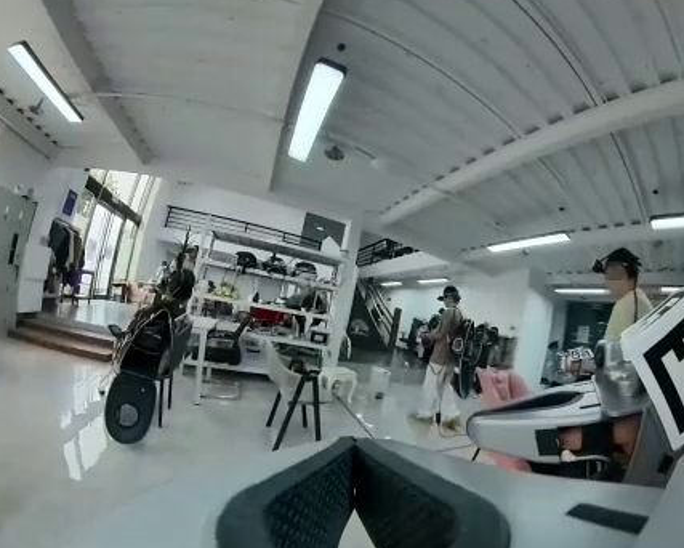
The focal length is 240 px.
Query: Does the camera see pixel (177,394) at a greater distance than pixel (414,407)?
Result: no
Query: What is the true 3D distance from pixel (446,117) to pixel (414,407)? (in m)
Result: 3.37
Query: Pixel (276,330): more than 4m from the lens or not?
Result: no
Query: So how far away from us is pixel (273,351) in this picture? (in m)
Result: 1.57
Query: Pixel (446,117) — depth? (in m)
Result: 1.91
Query: How far off is pixel (276,330) from pixel (273,351)? (in m)
Result: 1.70
Query: Depth to pixel (458,162), please. (in m)
Result: 2.43
Query: Can you estimate how far pixel (526,362) is from pixel (177,394)? (in m)
Result: 5.95
